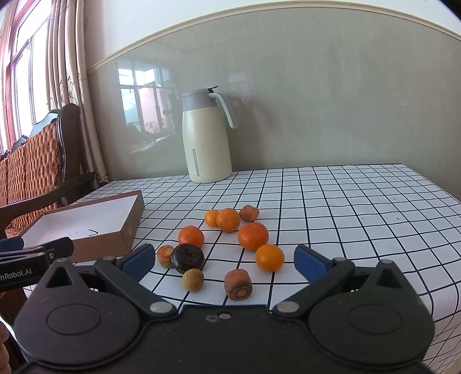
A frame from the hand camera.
How wide is the round orange @ [269, 256], so I know how far to open the claw?
Somewhere near 0.035 m.

Which one is deeper in the image, the box or the small tan round fruit @ [192, 279]?
The box is further away.

which is deeper the round orange @ [269, 256] or the cream thermos jug
The farther one is the cream thermos jug.

